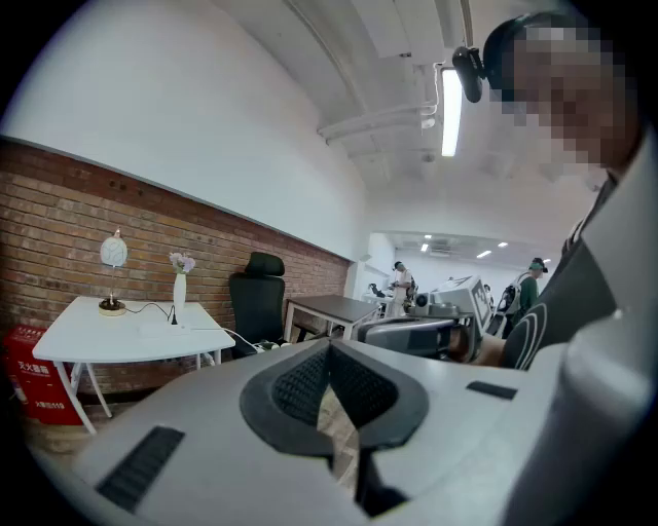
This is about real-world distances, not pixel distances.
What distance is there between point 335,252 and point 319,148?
4.679 ft

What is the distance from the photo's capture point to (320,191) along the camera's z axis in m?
1.801

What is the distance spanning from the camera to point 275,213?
128.0cm

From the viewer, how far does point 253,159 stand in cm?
100.2

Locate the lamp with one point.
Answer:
[114, 252]

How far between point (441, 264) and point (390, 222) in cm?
367.2

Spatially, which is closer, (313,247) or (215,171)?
(215,171)

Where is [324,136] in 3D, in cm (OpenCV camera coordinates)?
(-6.1, -164.0, 167.7)

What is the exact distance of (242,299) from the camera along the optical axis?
42.42 inches

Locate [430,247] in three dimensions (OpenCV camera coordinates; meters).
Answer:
(3.787, -0.597, 5.214)

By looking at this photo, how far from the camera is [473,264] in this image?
14.203ft

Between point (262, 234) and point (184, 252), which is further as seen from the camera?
point (262, 234)

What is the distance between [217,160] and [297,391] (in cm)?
125.0

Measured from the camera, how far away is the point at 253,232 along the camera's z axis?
126.7 cm

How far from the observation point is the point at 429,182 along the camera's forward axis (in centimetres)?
254.9

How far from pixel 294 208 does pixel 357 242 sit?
1825 millimetres

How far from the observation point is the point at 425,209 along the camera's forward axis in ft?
8.479

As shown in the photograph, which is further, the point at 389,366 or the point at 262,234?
the point at 262,234
